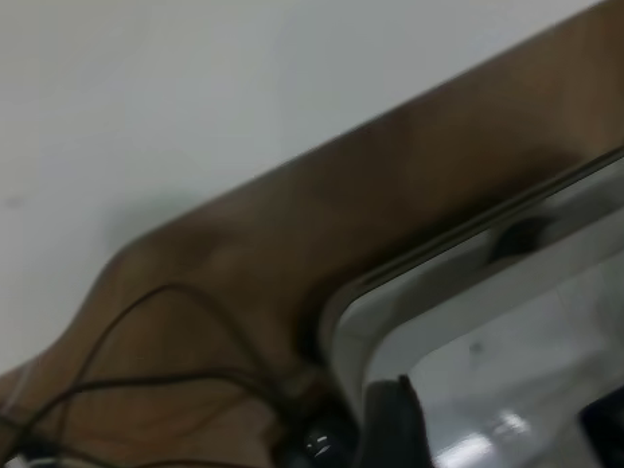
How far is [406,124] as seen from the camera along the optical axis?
3.499 ft

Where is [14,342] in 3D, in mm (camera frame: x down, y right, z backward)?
(40, -111, -307)

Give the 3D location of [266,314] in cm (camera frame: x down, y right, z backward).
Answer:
(10.3, -5.8, -105.0)

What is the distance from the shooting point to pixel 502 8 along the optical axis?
1.131ft

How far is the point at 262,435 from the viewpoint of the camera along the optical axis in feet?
3.48

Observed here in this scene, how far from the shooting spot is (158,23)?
1.054ft

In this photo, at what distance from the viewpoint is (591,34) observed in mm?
1110

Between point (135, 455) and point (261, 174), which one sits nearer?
point (261, 174)

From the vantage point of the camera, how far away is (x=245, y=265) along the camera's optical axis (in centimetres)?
104.0

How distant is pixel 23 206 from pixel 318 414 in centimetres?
78.5

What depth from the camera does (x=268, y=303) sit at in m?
1.05

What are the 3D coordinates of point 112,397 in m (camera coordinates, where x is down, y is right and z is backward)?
(0.203, -0.248, -1.019)

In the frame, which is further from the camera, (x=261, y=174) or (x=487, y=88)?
(x=487, y=88)

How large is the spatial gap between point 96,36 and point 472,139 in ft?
2.70

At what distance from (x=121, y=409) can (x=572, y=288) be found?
23.22 inches

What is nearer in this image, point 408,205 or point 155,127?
point 155,127

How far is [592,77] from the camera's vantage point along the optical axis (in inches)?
43.89

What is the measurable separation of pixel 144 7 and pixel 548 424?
1.650ft

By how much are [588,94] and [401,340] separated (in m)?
0.60

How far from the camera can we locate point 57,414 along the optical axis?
1.01 m

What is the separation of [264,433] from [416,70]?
79.9 centimetres
